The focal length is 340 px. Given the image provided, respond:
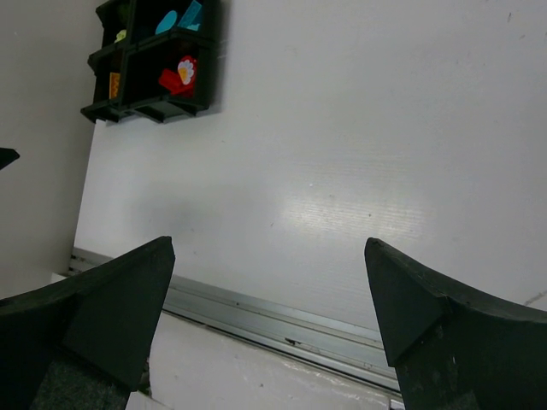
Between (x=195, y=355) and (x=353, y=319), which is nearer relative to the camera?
(x=353, y=319)

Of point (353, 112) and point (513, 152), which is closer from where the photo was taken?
point (513, 152)

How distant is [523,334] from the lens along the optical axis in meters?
0.051

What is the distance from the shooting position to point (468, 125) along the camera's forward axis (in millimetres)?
372

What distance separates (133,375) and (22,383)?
0.050 meters

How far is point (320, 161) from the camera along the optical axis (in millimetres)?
466

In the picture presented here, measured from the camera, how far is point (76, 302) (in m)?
0.081

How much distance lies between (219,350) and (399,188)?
35.5 centimetres

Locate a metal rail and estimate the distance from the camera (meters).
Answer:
(282, 329), 0.469 meters

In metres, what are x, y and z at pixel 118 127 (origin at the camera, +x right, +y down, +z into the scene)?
(-0.368, -0.169, 0.754)

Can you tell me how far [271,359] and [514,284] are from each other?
308 mm

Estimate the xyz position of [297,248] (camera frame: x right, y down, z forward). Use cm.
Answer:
(2.2, 6.3, 46.8)

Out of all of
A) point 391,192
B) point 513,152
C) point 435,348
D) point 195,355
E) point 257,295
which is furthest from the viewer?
point 195,355

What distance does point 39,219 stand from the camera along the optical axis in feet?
2.534

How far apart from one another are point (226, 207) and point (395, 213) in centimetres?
26.8

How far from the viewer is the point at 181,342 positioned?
552mm

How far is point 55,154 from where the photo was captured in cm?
79.0

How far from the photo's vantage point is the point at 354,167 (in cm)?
43.8

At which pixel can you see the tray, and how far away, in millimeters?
[154, 107], 599 millimeters

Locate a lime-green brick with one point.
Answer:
(120, 36)
